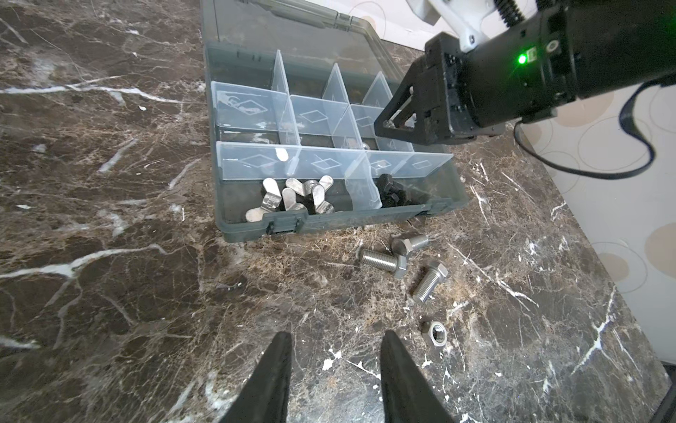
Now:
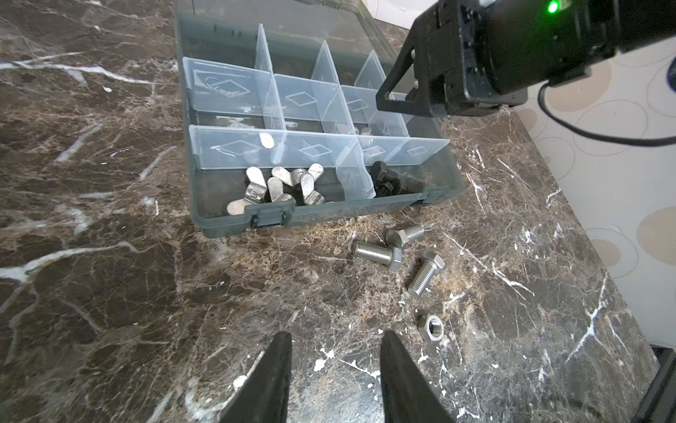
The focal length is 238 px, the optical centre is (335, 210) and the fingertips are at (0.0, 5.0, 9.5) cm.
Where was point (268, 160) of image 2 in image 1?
[283, 172]
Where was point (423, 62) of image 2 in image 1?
[419, 95]
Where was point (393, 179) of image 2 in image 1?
[399, 190]
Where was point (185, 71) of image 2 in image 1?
[212, 93]
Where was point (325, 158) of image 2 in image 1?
[335, 170]
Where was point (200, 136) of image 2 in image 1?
[225, 151]
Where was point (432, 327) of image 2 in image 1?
[436, 333]
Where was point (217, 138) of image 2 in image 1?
[239, 152]
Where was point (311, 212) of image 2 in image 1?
[321, 220]
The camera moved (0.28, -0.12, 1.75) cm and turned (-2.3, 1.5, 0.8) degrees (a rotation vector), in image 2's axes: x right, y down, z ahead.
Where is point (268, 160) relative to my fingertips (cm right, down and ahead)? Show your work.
Match in image 1: (283, 172)
Lens distortion: small
Without the rotation = (283, 172) rotated by (2.3, -1.5, -0.8) degrees = (275, 163)
Parallax in x = 275 − 268 = 7 px, too small to triangulate
Depth ≈ 23.5 cm
Right of the camera ≈ -6.6 cm
Down from the camera ≈ -4.6 cm
From the fingertips = (right, down, depth) − fingertips = (-6.6, -4.6, 23.5) − (0.0, 5.0, 9.5) = (-6.6, -9.6, 14.0) cm
Is that point where the fingertips would close? no
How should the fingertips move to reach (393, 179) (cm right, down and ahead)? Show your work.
Match in image 1: (399, 190)
Lens distortion: small
Without the rotation = (399, 190) rotated by (2.3, -1.5, -0.8) degrees = (392, 180)
Parallax in x = 392 − 393 = -1 px, too small to triangulate
Depth ≈ 30.1 cm
Right of the camera ≈ 7.4 cm
Down from the camera ≈ -3.7 cm
From the fingertips = (right, down, depth) − fingertips = (7.4, -3.7, 30.1) − (0.0, 5.0, 9.5) = (7.4, -8.7, 20.6) cm
Is that point where the fingertips would close? no
